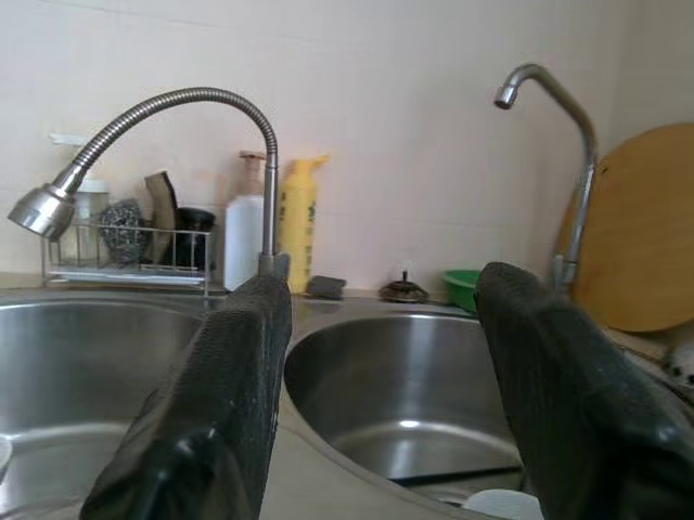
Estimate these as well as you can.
whats closer to the camera point (171, 262) or point (356, 212)
Tell me briefly.
Point (171, 262) is closer to the camera.
Is the distance from the camera to point (142, 351) smaller than the distance from the camera to point (609, 351)?
Nope
How far off is point (108, 237) from whoever took this picture? In mm, please. Tell me briefly.
Around 555 mm.
Measure how far point (207, 199) and point (356, 212) are from each other. In mm, please. Tell me briefly.
About 217 mm, straight-line.
